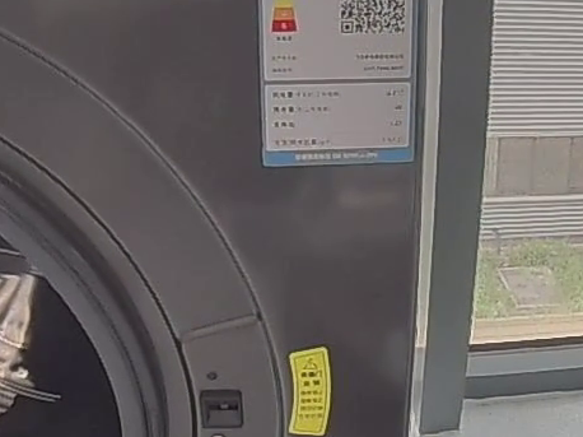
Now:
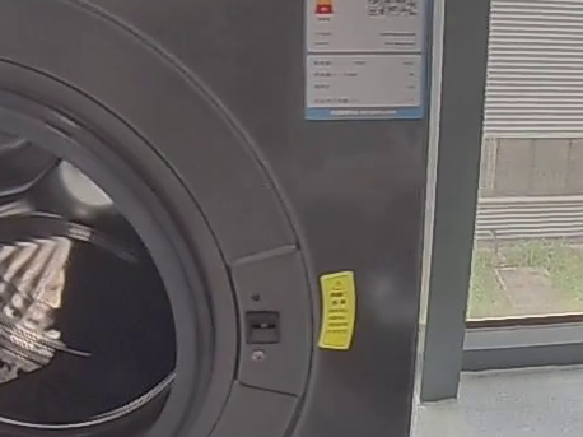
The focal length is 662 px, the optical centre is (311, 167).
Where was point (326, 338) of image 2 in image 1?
[298, 423]
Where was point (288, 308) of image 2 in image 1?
[251, 388]
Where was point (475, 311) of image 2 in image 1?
[479, 327]
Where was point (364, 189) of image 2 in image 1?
[341, 244]
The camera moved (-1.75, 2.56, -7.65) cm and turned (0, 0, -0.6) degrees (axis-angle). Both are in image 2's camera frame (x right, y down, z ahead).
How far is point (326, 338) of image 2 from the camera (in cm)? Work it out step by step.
Same point in image 1: (298, 423)
Lens distortion: too large to triangulate
Depth ≈ 41.3 cm
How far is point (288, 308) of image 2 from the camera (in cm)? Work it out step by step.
Same point in image 1: (251, 388)
Lens distortion: too large to triangulate
Depth ≈ 41.2 cm
